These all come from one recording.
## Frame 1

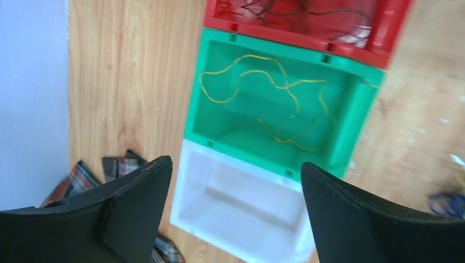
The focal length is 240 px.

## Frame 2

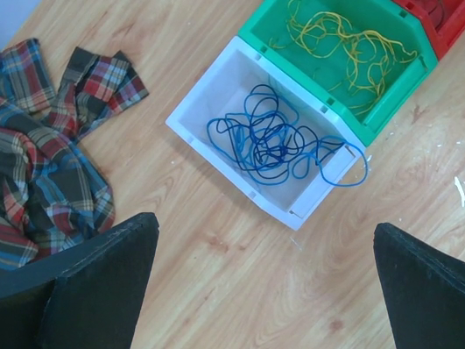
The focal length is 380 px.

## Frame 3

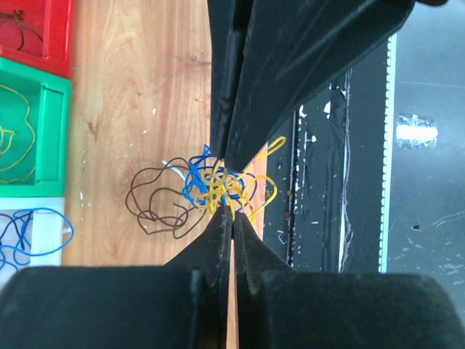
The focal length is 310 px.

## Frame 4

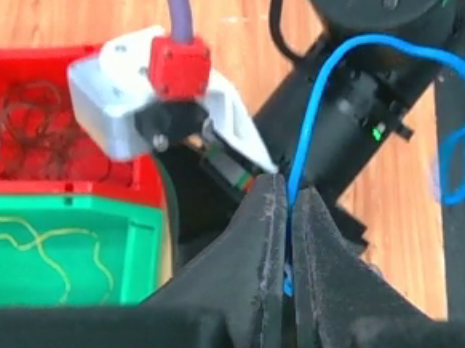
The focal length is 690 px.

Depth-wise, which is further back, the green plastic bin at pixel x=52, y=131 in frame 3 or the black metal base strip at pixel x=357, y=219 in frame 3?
black metal base strip
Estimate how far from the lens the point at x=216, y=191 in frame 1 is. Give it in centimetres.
36.4
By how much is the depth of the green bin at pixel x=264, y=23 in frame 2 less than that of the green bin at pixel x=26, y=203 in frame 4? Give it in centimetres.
11.8
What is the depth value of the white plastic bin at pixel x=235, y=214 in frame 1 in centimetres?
34.1
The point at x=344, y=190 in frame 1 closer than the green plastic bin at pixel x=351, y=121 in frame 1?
yes
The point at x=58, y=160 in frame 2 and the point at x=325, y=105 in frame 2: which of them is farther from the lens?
point at x=58, y=160 in frame 2
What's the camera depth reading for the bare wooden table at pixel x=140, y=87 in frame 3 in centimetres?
36.4
